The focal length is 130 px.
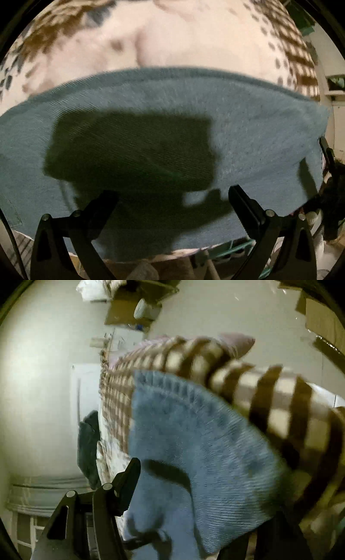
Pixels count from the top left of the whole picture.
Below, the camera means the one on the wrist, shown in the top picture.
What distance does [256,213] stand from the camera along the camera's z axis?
0.207ft

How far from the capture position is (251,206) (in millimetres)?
70

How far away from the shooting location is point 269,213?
6.0 centimetres

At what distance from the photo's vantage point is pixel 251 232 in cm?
5.9

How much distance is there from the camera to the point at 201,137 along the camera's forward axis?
0.246 ft

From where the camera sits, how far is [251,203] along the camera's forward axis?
0.07m

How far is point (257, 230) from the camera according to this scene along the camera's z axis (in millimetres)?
53
